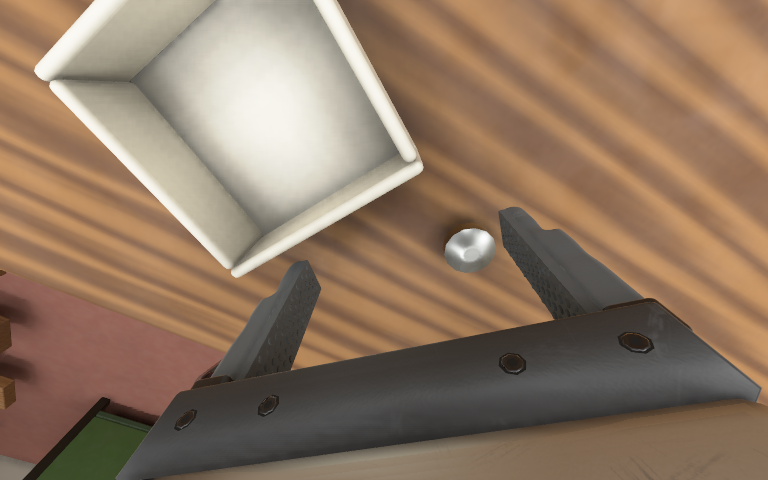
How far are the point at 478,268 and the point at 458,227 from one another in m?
0.03

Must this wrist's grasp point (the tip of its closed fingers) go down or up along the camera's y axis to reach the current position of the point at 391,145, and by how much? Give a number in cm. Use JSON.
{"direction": "up", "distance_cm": 5.7}

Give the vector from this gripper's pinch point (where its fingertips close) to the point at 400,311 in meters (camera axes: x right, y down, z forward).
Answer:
(0.002, 0.045, 0.060)

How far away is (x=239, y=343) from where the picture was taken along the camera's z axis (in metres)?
0.11

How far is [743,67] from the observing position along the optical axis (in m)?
0.14

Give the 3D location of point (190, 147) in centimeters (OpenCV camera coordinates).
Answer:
(-10.5, -5.0, 16.0)

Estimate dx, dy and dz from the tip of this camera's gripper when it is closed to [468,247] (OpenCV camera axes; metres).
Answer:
(0.038, -0.002, 0.014)

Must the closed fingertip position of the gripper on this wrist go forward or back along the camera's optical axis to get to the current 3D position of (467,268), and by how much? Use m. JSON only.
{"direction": "forward", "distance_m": 0.022}

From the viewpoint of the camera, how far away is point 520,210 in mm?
132

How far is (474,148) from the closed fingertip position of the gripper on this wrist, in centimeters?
6.9

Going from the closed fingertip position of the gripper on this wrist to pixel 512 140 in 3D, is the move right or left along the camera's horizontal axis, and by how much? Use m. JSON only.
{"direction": "right", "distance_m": 0.059}

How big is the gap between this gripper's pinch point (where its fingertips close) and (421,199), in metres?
0.04

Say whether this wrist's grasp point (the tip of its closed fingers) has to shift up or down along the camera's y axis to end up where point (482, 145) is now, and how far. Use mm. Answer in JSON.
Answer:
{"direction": "up", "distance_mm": 58}

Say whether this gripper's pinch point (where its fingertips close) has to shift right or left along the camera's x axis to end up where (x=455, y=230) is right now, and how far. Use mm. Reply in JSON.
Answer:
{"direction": "right", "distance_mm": 32}

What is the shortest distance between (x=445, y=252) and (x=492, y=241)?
0.089 ft

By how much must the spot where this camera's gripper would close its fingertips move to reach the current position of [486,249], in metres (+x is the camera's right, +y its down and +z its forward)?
(0.049, -0.001, 0.016)

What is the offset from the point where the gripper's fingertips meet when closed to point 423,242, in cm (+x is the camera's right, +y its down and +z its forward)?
(1.5, -0.5, 3.4)

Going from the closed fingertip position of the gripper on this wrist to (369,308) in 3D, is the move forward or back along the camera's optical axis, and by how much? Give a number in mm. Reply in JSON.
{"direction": "forward", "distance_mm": 59}

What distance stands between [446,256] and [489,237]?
2.6 cm

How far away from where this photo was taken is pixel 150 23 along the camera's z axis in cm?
11.7
